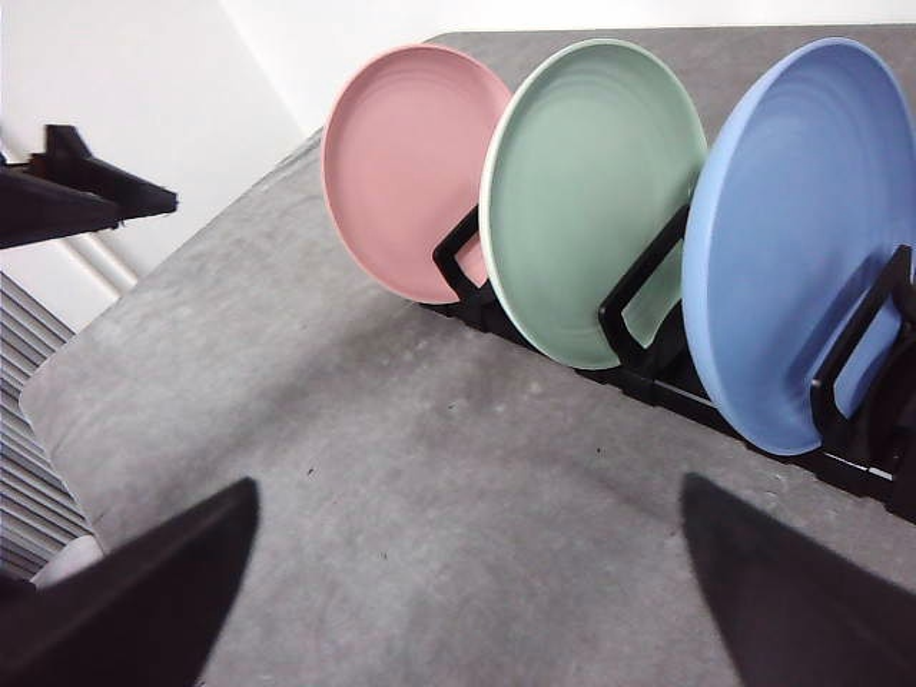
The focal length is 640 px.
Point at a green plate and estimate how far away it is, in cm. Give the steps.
Pixel: (596, 153)
Endpoints: (521, 329), (642, 48)
Size in pixels = sqrt((642 - 521)^2 + (329 - 48)^2) = 306 px
Real size ≈ 18.6 cm
Distance from the camera = focal length * real size / size in pixels = 640 * 18.6 / 306 = 38.9 cm
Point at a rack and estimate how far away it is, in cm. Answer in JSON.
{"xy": [866, 454], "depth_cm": 33.1}
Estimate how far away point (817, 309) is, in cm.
36.0
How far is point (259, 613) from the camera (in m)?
0.431
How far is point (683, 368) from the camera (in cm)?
42.0
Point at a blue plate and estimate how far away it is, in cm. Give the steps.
Pixel: (803, 208)
Endpoints: (715, 403), (879, 58)
Size in pixels = sqrt((879 - 715)^2 + (403 - 58)^2) = 382 px
Real size ≈ 18.7 cm
Distance from the camera = focal length * real size / size in pixels = 640 * 18.7 / 382 = 31.3 cm
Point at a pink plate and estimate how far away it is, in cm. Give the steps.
Pixel: (411, 125)
Endpoints: (374, 277), (435, 46)
Size in pixels = sqrt((435 - 374)^2 + (277 - 46)^2) = 239 px
Real size ≈ 18.6 cm
Distance from the camera = focal length * real size / size in pixels = 640 * 18.6 / 239 = 49.8 cm
